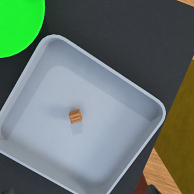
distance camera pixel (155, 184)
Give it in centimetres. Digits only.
139.2
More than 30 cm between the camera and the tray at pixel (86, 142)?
Yes
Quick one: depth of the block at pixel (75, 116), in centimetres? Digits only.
39.6
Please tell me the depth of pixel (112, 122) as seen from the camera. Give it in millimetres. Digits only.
424
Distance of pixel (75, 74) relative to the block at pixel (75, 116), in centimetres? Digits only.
8.7
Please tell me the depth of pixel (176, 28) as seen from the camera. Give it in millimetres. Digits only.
385
